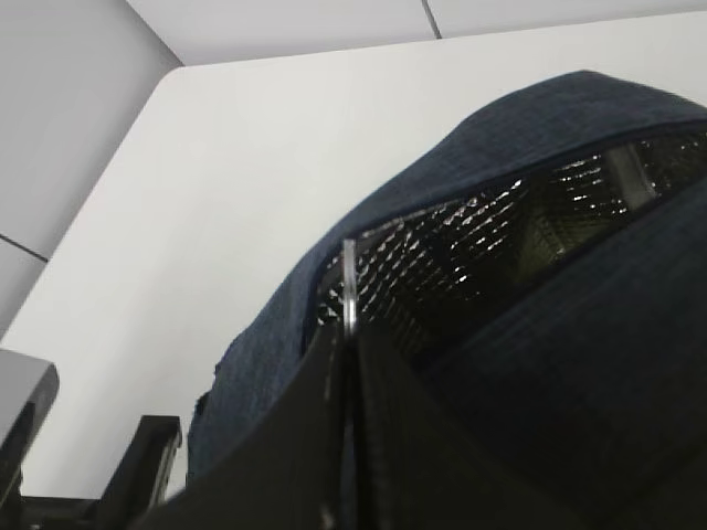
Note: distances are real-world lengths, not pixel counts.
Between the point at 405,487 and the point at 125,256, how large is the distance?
1.815 ft

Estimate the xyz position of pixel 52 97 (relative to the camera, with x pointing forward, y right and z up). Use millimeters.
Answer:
(626, -348, 169)

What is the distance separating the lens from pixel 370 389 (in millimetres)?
90

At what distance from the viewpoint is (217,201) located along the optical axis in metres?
0.530

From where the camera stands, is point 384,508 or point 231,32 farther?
point 231,32

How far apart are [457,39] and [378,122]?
0.103m

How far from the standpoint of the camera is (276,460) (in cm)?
6.9

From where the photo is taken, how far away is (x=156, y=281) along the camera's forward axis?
0.515m

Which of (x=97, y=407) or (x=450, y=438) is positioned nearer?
(x=450, y=438)

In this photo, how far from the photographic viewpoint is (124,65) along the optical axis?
0.688 meters

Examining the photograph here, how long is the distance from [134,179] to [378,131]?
320mm

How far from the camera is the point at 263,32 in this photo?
59.4cm

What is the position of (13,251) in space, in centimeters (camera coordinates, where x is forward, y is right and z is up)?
(62.9, -39.4, -0.7)

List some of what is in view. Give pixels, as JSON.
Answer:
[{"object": "thin silver ring", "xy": [349, 289]}]

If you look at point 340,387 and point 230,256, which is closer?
point 340,387

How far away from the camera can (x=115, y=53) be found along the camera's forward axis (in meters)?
0.675

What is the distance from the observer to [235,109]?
59.9 cm

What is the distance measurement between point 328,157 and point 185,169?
0.629 feet
